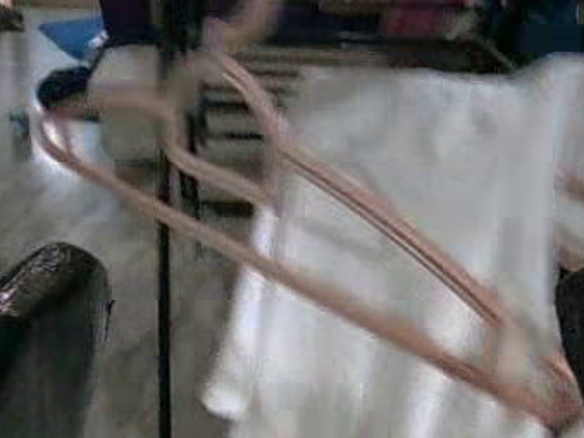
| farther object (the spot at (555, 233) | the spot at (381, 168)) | The spot at (381, 168) |
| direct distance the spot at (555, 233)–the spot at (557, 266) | 19 mm |
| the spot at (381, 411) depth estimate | 486 mm |
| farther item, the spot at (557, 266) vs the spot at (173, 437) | The spot at (173, 437) |
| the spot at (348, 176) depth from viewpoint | 462 mm |
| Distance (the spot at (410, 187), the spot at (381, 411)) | 163 mm |
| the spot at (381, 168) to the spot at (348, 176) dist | 25 mm |
